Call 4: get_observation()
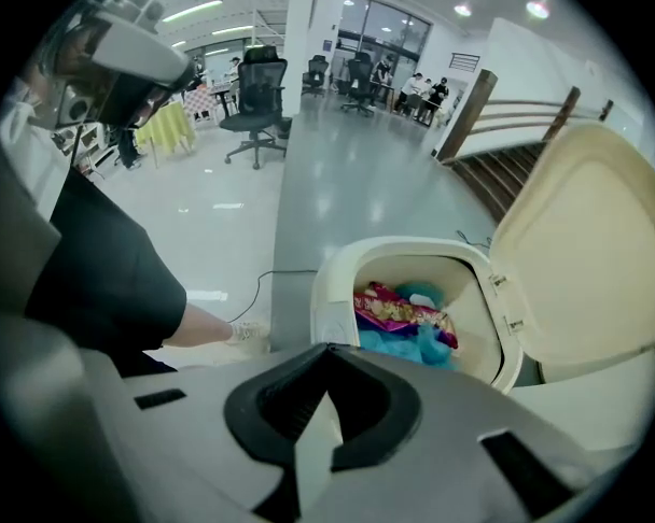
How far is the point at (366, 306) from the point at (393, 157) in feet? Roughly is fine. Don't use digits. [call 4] six feet
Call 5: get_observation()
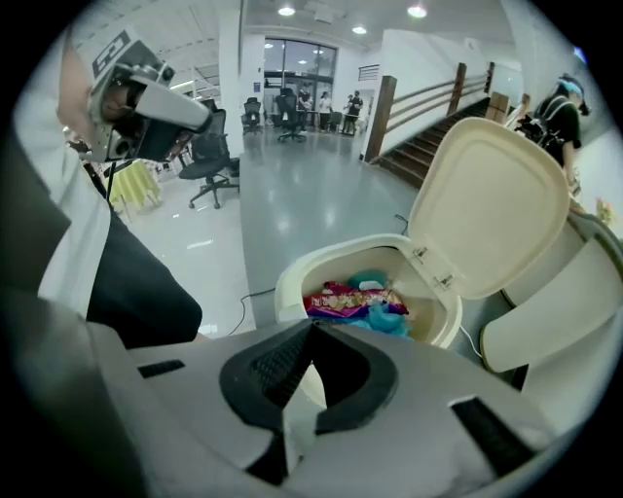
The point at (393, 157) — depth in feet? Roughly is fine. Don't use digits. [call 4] five feet
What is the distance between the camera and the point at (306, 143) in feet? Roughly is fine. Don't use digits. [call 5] nine feet
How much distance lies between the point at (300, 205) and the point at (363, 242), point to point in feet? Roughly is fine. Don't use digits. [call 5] three feet
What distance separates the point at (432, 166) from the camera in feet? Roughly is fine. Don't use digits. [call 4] five feet
